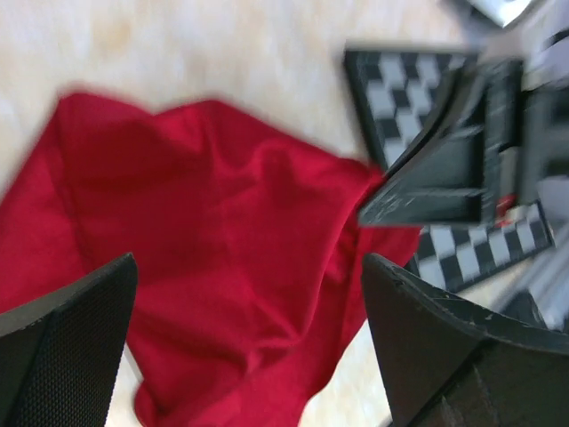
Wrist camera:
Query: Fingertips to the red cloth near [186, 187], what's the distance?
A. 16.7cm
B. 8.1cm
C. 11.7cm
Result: A. 16.7cm
